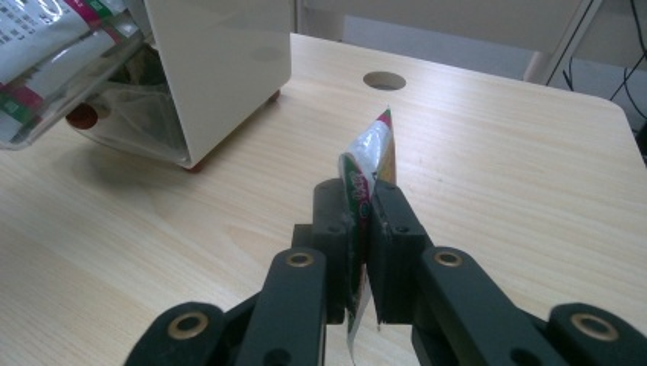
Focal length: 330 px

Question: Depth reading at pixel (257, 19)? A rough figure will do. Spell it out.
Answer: Twenty-five centimetres

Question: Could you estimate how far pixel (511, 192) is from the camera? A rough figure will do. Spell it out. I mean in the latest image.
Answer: Twenty-five centimetres

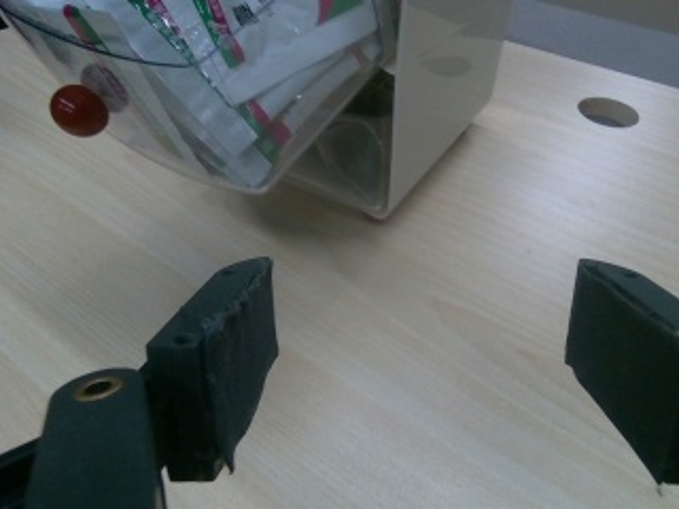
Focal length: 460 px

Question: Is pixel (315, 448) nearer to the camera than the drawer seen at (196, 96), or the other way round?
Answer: The drawer seen at (196, 96)

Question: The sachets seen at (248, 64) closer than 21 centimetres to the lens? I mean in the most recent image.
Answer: Yes

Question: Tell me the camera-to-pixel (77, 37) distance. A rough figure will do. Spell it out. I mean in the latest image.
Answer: Fourteen centimetres

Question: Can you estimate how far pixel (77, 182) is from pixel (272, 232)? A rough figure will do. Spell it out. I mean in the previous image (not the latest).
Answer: Sixteen centimetres

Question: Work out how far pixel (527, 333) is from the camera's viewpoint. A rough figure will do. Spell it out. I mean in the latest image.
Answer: Twenty-two centimetres

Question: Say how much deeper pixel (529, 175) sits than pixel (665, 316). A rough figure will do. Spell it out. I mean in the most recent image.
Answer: Twenty-four centimetres

